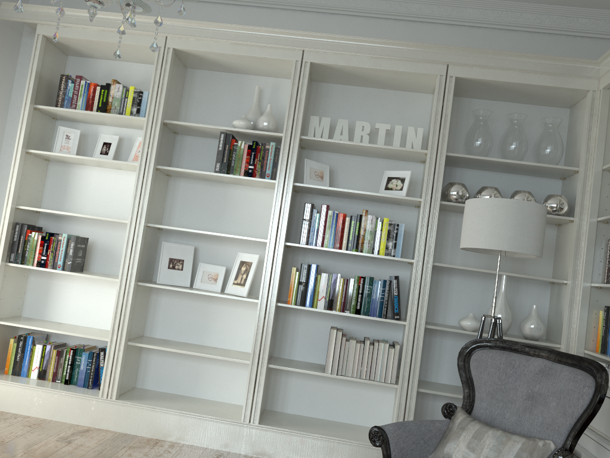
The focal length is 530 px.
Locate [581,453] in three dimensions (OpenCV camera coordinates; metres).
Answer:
(1.51, 1.22, 2.88)

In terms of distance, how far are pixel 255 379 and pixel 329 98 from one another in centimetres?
208

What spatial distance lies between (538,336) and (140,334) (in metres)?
2.73

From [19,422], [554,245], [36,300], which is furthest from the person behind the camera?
[36,300]

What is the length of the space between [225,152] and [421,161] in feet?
4.56

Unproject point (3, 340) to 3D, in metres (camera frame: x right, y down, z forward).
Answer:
(-2.19, 0.81, 3.85)

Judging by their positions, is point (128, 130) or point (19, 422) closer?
point (19, 422)

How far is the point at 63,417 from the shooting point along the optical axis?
3525 millimetres

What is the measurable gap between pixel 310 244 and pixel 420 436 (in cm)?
148

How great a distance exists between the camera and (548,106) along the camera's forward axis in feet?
12.5

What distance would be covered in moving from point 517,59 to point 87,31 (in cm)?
297

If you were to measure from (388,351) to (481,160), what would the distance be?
1.41 m

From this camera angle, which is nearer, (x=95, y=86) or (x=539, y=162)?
(x=539, y=162)

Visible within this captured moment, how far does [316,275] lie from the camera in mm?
3546

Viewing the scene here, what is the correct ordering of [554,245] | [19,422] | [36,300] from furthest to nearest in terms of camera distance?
[36,300]
[554,245]
[19,422]

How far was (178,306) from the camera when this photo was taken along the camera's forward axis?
3.91 metres

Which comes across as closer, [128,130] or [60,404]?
[60,404]

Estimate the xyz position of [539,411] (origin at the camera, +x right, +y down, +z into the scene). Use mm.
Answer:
(1033, 804, 2327)

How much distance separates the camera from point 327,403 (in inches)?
148

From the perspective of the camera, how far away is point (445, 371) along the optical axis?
3.71 meters

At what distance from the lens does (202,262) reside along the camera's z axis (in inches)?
155

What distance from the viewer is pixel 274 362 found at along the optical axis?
3607 mm

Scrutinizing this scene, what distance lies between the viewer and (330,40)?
140 inches
